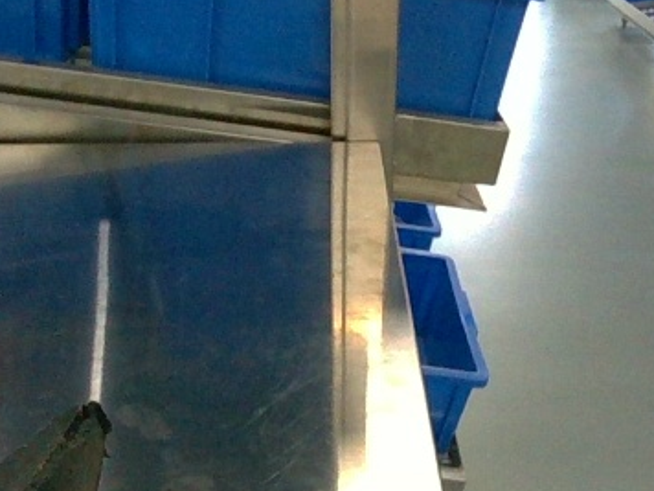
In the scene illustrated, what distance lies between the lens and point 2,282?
0.52 meters

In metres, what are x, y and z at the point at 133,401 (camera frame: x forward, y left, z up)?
(0.412, 0.109, -0.088)

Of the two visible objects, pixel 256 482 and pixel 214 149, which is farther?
pixel 214 149

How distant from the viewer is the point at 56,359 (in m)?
0.45

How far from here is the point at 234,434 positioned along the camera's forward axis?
15.30 inches

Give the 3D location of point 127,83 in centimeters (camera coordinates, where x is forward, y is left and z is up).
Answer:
(77.6, 20.9, 16.9)

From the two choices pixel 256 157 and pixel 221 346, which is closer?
pixel 221 346

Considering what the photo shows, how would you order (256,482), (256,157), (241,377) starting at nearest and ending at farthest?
1. (256,482)
2. (241,377)
3. (256,157)

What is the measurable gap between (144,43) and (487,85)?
1.228 feet

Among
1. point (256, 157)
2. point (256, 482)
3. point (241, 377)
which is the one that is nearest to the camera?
point (256, 482)

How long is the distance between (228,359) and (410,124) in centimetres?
43.7

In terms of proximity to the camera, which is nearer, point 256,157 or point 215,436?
point 215,436

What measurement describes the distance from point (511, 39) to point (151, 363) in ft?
1.75

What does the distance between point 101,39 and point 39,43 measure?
0.10 meters

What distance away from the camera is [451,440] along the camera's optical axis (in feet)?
3.70

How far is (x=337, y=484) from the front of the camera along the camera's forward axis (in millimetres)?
359

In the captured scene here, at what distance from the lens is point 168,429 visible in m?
0.39

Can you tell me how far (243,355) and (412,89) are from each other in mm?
461

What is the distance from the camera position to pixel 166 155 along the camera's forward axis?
723 millimetres

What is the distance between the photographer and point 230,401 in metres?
0.41

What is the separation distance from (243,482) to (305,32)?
543 millimetres

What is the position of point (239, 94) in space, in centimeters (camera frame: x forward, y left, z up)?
(78.5, 9.3, 15.9)

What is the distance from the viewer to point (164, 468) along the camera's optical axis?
1.209 feet
